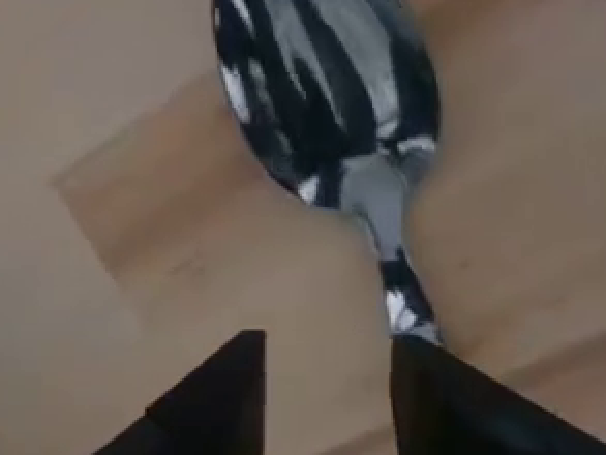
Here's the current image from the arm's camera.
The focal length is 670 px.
How much depth separates the point at (451, 75) from the point at (207, 344)?
Answer: 0.9 in
From where this photo was taken, how far away is the point at (325, 222)?
Answer: 5.8 in
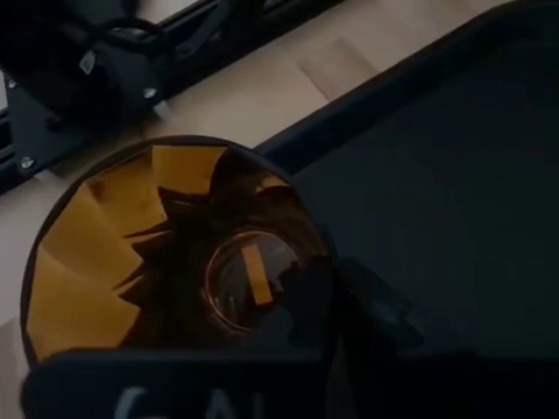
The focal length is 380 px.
How much depth separates the point at (439, 345) from the point at (191, 87)?
Answer: 10.0 in
From where this photo was taken, how far away is the point at (425, 335)?
Answer: 2.4 in
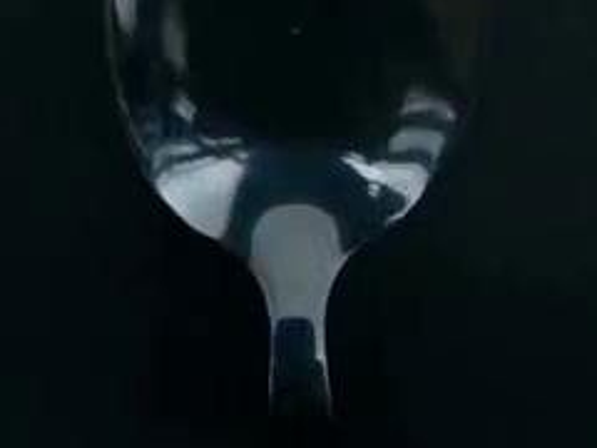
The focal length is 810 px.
From where this photo was taken, how far away is the point at (55, 265)?
Answer: 4.0 in
